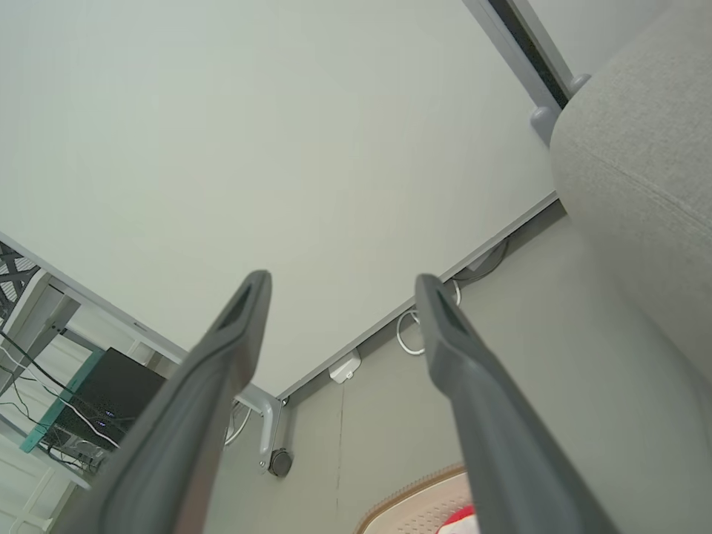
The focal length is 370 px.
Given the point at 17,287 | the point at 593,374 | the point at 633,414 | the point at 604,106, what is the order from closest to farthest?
the point at 604,106, the point at 633,414, the point at 593,374, the point at 17,287

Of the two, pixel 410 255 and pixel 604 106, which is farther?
pixel 410 255

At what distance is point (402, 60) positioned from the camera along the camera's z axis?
61.5 centimetres

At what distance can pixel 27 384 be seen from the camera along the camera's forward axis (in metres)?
1.333

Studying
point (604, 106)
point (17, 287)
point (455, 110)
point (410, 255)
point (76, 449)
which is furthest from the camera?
point (76, 449)

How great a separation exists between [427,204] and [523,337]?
1.040ft

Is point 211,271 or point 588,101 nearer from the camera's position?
point 588,101

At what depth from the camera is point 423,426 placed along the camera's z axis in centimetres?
72.0

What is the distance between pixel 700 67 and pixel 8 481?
134.12 inches

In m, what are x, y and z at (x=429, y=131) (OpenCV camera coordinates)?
(0.136, -0.252, 0.678)

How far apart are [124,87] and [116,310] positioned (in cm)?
53.3

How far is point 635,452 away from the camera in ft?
1.497

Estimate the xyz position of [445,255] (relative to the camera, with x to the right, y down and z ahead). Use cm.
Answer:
(19.9, -2.5, 82.2)

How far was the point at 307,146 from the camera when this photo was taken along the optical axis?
68.5 cm

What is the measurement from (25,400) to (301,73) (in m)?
1.752

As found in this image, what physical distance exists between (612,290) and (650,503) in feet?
1.053

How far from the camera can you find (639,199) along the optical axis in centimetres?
28.3

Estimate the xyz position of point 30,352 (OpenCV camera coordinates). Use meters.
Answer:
(-1.096, 0.289, 1.153)

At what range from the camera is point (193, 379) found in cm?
7.1

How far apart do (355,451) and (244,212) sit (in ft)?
1.894

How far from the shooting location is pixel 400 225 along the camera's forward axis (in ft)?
2.559

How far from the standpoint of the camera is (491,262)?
862 mm
